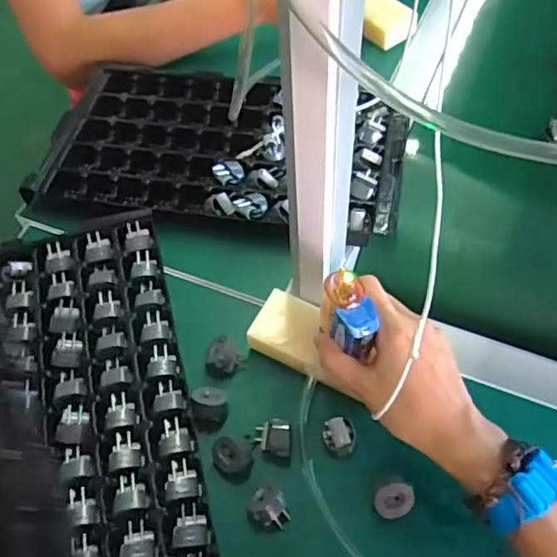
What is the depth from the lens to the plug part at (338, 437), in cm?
45.0
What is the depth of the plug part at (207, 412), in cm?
46.4
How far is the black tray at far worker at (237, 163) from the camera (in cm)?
60.2
